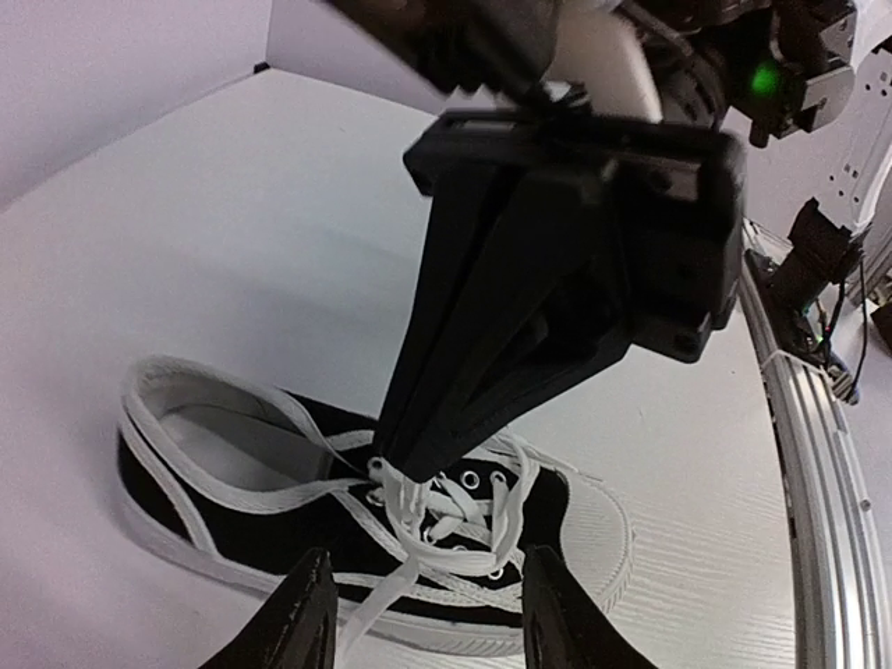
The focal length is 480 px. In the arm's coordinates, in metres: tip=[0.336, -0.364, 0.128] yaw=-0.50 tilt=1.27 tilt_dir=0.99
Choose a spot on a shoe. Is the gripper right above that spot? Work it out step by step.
Shoe: at (265, 523)
Where the gripper would land: (364, 646)
Offset right in the image ~ -0.044 m
Offset up in the image ~ 0.029 m
Image right, in the arm's axes = (cos(yaw), sin(yaw)) = (cos(-0.50), sin(-0.50)) = (0.878, -0.479)
Image up, in the arm's axes = (-sin(yaw), cos(yaw)) = (0.479, 0.878)
Move = offset right * image right + offset up * image up = -0.044 * (0.878, -0.479) + 0.029 * (0.479, 0.878) = (-0.025, 0.047) m
Goal = tip + move = (0.336, -0.364) + (-0.025, 0.047) = (0.311, -0.317) m
Length of the move = sqrt((-0.025)**2 + 0.047**2) = 0.053 m
Lined up (within 0.02 m)? 0.053 >= 0.02, so no
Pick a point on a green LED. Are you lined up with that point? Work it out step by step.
Green LED: at (763, 77)
Where the gripper would land: (364, 646)
Offset right in the image ~ 0.112 m
Offset up in the image ~ 0.143 m
Image right, in the arm's axes = (cos(yaw), sin(yaw)) = (cos(-0.50), sin(-0.50)) = (0.878, -0.479)
Image up, in the arm's axes = (-sin(yaw), cos(yaw)) = (0.479, 0.878)
Move = offset right * image right + offset up * image up = 0.112 * (0.878, -0.479) + 0.143 * (0.479, 0.878) = (0.167, 0.072) m
Goal = tip + move = (0.336, -0.364) + (0.167, 0.072) = (0.503, -0.292) m
Length of the move = sqrt(0.167**2 + 0.072**2) = 0.182 m
Lined up (within 0.02 m)? 0.182 >= 0.02, so no
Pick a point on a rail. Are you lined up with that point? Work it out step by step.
Rail: at (802, 418)
Where the gripper would land: (364, 646)
Offset right in the image ~ 0.379 m
Offset up in the image ~ 0.160 m
Image right, in the arm's axes = (cos(yaw), sin(yaw)) = (cos(-0.50), sin(-0.50)) = (0.878, -0.479)
Image up, in the arm's axes = (-sin(yaw), cos(yaw)) = (0.479, 0.878)
Move = offset right * image right + offset up * image up = 0.379 * (0.878, -0.479) + 0.160 * (0.479, 0.878) = (0.409, -0.041) m
Goal = tip + move = (0.336, -0.364) + (0.409, -0.041) = (0.745, -0.405) m
Length of the move = sqrt(0.409**2 + (-0.041)**2) = 0.411 m
Lined up (within 0.02 m)? 0.411 >= 0.02, so no
